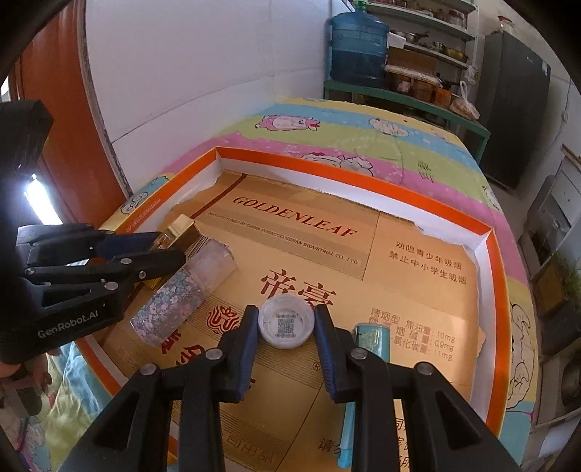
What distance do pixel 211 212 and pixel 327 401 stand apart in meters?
0.17

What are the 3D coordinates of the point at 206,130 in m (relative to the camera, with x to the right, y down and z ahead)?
(-0.140, -0.213, 0.324)

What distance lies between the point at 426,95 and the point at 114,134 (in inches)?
44.17

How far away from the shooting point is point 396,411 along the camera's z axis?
8.7cm

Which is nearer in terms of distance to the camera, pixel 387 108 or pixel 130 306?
pixel 130 306

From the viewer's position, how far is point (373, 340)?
0.349 ft

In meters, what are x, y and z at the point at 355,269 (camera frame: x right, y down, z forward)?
(0.047, 0.011, 0.149)

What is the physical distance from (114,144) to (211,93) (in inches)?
7.78

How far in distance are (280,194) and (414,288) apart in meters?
0.14

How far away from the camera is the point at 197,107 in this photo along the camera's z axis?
0.931 feet

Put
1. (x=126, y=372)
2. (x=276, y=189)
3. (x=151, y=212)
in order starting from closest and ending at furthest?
1. (x=126, y=372)
2. (x=151, y=212)
3. (x=276, y=189)

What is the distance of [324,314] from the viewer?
107 millimetres

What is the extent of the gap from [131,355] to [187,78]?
0.36 meters

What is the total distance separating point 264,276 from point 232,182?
127 millimetres

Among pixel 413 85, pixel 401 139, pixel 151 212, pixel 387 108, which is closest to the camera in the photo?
pixel 151 212

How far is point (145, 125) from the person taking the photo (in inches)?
8.50

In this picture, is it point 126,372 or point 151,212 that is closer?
point 126,372

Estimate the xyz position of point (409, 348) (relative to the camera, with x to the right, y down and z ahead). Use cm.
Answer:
(7.3, 5.7, 11.1)

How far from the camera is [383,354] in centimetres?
10.2

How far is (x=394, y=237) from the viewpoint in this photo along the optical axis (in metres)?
0.17

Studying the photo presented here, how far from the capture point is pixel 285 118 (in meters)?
0.38

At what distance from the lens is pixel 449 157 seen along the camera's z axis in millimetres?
301

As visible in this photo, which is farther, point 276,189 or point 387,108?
point 387,108
